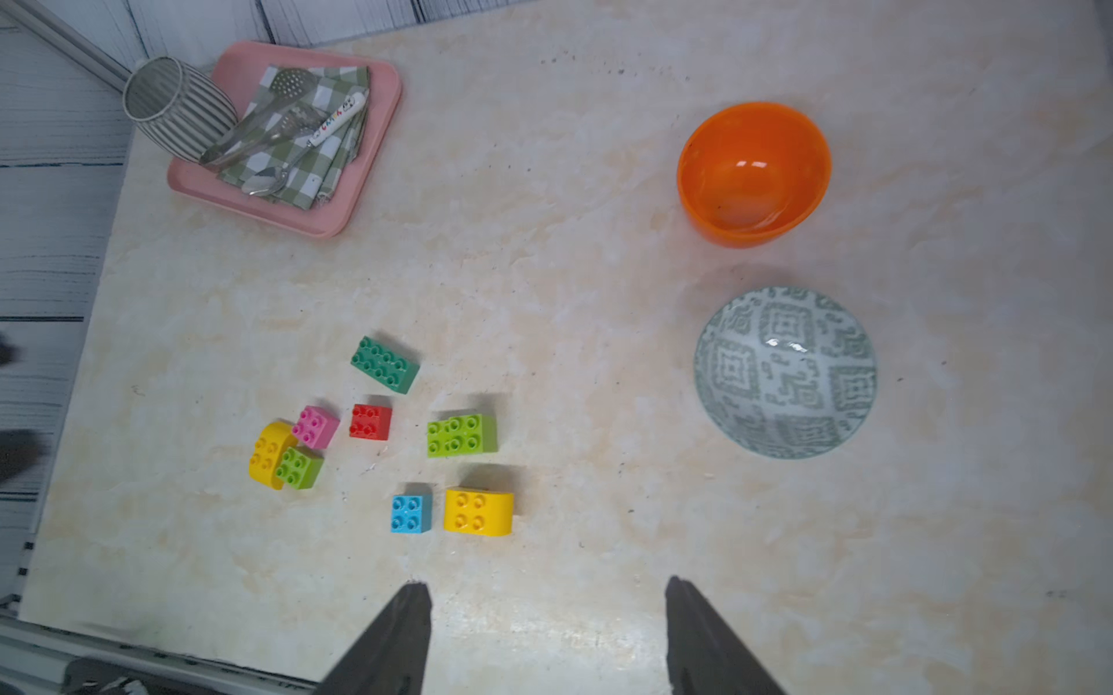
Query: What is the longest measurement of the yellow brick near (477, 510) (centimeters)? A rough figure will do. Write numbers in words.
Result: Six centimetres
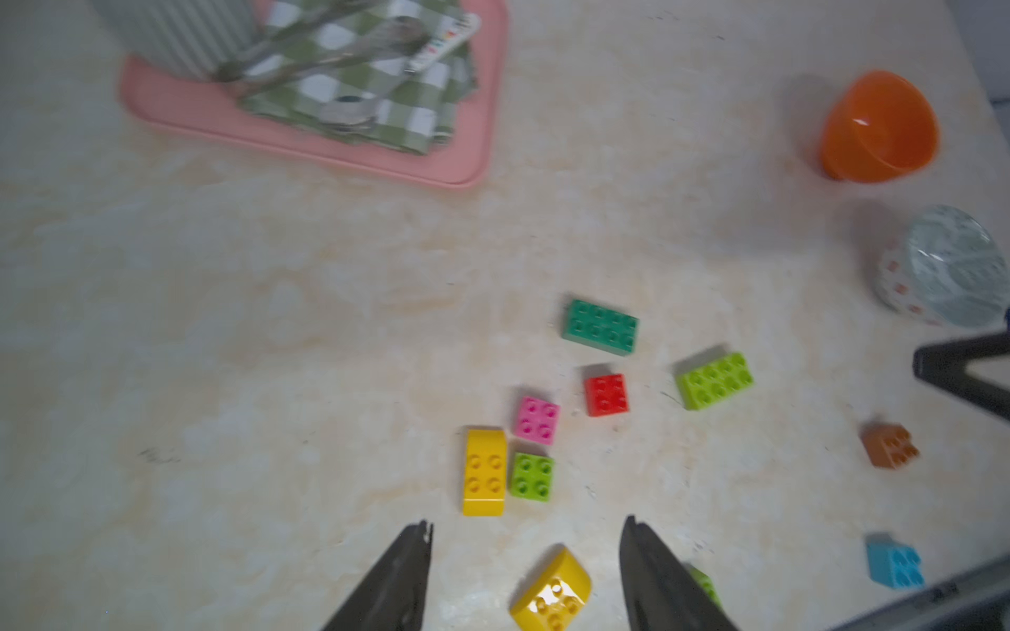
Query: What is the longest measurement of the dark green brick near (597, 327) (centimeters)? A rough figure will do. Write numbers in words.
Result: Six centimetres
